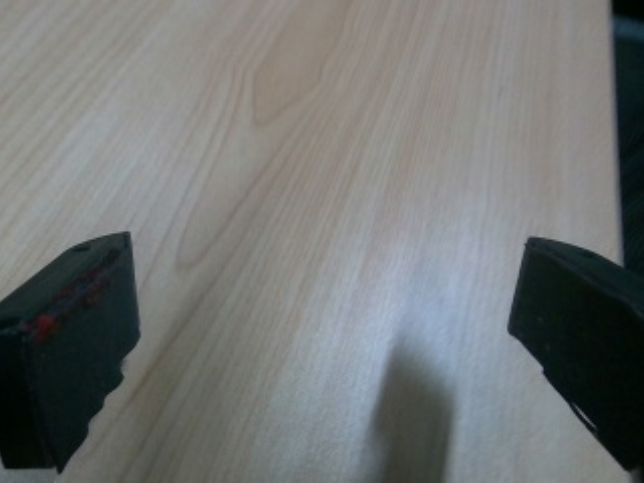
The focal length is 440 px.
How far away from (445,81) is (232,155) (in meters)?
0.094

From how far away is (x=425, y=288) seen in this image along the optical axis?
0.130 metres

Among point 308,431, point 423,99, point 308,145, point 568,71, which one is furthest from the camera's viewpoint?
point 568,71

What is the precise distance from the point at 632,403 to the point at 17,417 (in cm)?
9.0

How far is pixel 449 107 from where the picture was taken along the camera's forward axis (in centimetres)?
17.1

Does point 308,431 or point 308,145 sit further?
point 308,145

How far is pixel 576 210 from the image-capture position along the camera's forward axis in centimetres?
15.7

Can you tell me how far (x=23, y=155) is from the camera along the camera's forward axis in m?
0.125

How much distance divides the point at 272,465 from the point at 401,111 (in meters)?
0.126

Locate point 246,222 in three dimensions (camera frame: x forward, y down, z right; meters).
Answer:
(0.129, -0.006, -0.023)

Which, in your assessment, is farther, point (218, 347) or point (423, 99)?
point (423, 99)

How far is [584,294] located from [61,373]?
0.086 meters

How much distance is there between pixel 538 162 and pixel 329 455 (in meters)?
0.127

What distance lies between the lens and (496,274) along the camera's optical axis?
13.7cm

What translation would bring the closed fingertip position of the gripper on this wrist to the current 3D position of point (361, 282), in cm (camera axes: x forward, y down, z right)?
(1.3, 0.4, 1.1)

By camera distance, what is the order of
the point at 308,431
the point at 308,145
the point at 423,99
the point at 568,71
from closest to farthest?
the point at 308,431
the point at 308,145
the point at 423,99
the point at 568,71

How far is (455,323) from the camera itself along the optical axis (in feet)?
0.415

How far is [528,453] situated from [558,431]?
0.011 m

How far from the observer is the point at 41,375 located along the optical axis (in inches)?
2.27

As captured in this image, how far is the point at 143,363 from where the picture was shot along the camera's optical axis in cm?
10.4

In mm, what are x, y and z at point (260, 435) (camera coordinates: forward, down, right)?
(102, 46, -15)

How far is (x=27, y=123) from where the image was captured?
13.1 cm

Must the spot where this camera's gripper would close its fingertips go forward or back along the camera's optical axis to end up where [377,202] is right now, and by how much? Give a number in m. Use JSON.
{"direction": "forward", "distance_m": 0.028}

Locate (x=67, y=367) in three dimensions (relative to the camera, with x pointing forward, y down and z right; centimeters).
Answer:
(6.3, 1.9, -3.9)

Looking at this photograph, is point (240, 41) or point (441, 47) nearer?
point (240, 41)

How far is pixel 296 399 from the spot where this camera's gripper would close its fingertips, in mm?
33

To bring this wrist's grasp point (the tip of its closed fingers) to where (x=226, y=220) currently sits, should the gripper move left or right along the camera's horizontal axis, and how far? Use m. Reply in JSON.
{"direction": "left", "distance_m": 0.028}
